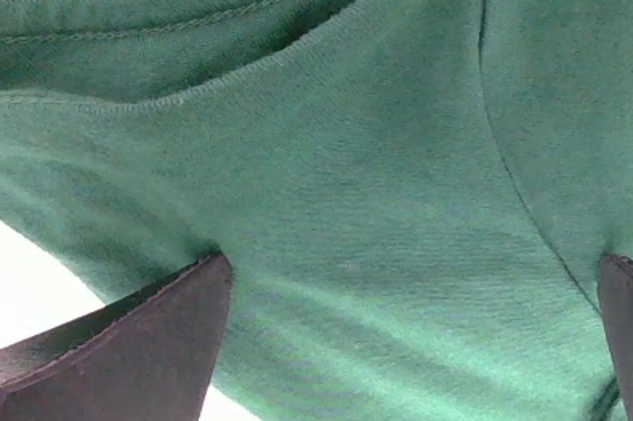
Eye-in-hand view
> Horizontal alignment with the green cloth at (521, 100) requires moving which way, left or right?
right
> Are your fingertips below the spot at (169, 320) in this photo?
no
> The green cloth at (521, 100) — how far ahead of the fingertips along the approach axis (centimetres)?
approx. 1.9 cm
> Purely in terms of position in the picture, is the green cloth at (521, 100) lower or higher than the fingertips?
higher
